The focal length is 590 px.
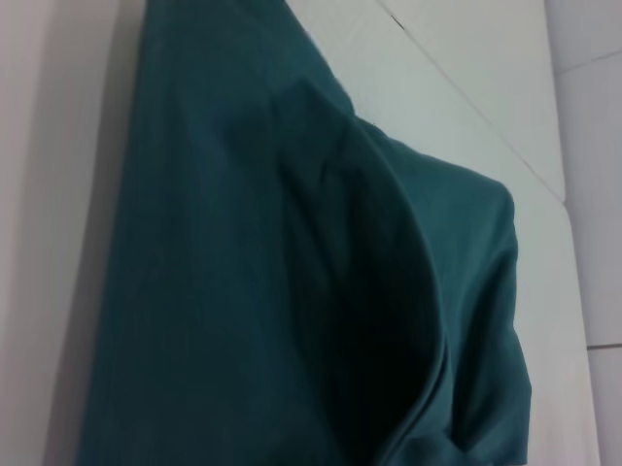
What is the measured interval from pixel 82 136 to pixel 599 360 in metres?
0.702

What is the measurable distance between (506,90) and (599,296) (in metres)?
0.296

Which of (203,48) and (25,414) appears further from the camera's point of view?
(203,48)

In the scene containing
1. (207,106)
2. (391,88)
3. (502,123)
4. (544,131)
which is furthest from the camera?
(544,131)

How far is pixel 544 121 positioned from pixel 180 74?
64.3cm

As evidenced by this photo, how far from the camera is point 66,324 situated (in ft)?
0.554

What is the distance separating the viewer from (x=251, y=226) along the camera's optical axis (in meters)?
0.232

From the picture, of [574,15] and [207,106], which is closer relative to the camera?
[207,106]

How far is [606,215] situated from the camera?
0.752 m

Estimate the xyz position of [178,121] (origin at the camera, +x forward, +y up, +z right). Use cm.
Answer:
(20.6, 4.0, -4.4)

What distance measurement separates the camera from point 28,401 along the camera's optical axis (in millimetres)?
156

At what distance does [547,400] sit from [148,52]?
493mm

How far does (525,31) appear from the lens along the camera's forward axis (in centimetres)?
73.1

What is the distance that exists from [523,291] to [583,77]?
0.416 metres

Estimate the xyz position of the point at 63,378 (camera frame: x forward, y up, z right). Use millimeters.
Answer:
(165, -39, -66)

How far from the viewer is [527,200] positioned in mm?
616

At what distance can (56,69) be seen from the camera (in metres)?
0.182

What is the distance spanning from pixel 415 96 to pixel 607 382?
0.487 m

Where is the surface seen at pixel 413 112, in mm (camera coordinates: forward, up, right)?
(406, 86, 75)

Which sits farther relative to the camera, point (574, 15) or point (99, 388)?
point (574, 15)

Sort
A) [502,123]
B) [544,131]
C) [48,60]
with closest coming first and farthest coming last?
[48,60] → [502,123] → [544,131]

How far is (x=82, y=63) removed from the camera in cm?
19.0

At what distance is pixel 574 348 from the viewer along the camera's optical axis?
2.200ft
